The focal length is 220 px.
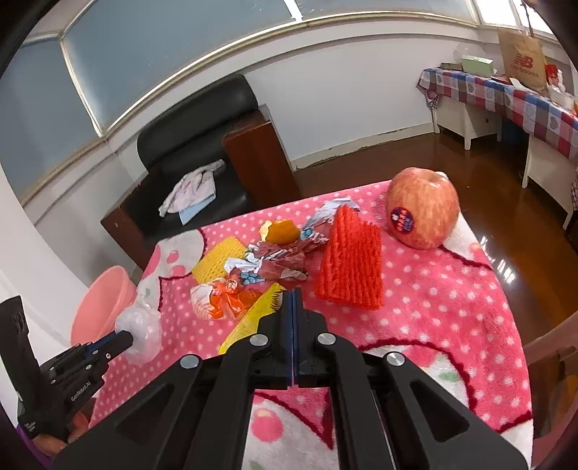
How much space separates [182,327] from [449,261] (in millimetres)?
313

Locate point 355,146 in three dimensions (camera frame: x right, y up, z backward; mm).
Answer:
(472, 664, -1470)

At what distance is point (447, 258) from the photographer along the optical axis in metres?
0.18

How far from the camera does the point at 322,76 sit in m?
1.13

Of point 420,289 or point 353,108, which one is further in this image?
point 353,108

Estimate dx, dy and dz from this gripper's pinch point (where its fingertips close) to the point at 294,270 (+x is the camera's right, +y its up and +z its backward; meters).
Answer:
(0.003, 0.004, -0.093)

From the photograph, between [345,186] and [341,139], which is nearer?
[345,186]

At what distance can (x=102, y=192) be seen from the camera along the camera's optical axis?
3.616ft

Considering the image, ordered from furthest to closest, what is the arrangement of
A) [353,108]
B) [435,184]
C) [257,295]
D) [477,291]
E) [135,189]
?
1. [353,108]
2. [135,189]
3. [257,295]
4. [435,184]
5. [477,291]

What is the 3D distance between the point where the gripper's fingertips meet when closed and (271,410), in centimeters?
11.0

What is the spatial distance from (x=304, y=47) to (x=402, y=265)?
4.690ft

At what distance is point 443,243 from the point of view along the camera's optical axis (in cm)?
19.3

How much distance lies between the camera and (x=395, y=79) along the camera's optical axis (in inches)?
44.34

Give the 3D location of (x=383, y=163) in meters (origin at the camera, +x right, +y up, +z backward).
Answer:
(0.595, 0.475, -1.274)

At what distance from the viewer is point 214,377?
0.06m

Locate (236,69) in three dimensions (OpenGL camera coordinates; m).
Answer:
(-0.323, 1.010, -1.020)

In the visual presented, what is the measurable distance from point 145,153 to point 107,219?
0.56 metres

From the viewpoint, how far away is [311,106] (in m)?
1.26

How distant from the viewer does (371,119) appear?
4.387 feet

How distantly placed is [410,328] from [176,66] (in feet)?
5.34

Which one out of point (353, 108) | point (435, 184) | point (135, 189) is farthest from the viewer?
point (353, 108)

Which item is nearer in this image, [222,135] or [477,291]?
[477,291]

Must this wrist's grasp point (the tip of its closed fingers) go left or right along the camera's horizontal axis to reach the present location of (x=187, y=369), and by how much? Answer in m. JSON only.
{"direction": "left", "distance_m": 0.035}

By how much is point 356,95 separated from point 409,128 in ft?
1.67

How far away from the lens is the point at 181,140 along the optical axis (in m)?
1.11

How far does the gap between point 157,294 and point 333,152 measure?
147.6cm

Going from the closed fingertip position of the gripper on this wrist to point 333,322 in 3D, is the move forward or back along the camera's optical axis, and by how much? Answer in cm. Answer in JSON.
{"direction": "forward", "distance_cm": 6.1}
